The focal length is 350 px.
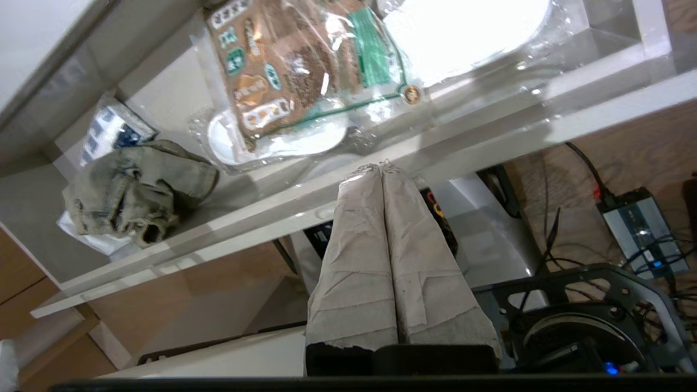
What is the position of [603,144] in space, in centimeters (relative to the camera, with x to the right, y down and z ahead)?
(56.7, -12.0, 79.0)

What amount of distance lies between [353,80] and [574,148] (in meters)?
0.635

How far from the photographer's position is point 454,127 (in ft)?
1.082

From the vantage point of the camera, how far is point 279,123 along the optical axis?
502mm

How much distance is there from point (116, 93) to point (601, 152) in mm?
1021

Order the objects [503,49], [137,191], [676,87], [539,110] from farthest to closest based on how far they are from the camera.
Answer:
[137,191], [503,49], [539,110], [676,87]

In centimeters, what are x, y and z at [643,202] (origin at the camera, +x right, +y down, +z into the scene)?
(64.6, 1.0, 77.6)

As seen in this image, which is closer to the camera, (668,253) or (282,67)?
(282,67)

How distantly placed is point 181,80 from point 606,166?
0.911 metres

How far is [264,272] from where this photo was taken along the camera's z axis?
4.322 feet

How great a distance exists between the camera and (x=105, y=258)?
2.803 ft

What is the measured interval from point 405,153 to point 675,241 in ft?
2.707

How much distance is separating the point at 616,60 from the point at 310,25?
1.049 feet

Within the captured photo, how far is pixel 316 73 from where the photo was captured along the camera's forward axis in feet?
1.482

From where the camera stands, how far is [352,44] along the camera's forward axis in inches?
16.89

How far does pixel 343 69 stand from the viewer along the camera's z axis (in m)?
0.441

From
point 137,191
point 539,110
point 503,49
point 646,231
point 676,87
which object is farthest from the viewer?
point 646,231

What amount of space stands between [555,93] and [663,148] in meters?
0.693

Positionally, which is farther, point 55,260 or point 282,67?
point 55,260

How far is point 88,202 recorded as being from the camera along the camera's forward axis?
60.8 centimetres

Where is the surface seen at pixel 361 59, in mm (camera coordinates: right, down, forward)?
(13, -169, 430)

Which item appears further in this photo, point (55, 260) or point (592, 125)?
point (55, 260)

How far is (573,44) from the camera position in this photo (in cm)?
35.8
